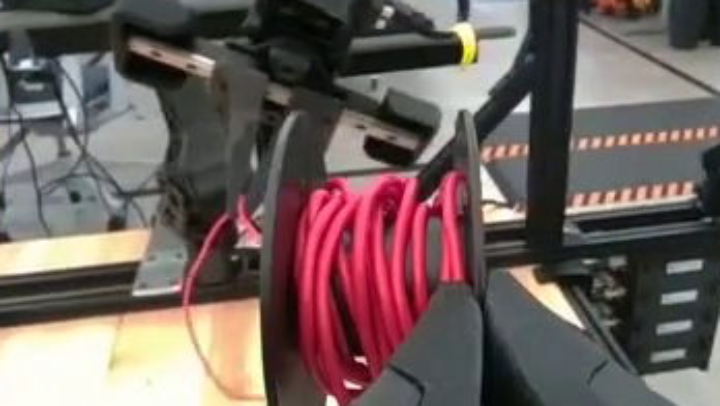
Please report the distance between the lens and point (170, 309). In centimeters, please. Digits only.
73.4
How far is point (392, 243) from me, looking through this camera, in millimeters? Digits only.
121
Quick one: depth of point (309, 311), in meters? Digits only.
0.118
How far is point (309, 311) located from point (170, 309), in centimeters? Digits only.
65.2
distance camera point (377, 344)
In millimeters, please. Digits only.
115
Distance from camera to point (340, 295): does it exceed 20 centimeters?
No.
